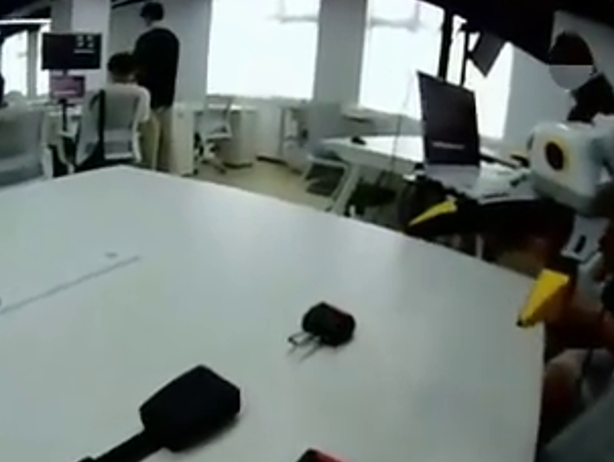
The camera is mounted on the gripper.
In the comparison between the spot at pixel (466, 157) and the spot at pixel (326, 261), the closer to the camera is the spot at pixel (326, 261).
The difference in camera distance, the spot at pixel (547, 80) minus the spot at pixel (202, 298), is two hundred ninety-one centimetres.
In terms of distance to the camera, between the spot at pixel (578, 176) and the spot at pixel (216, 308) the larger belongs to the spot at pixel (216, 308).
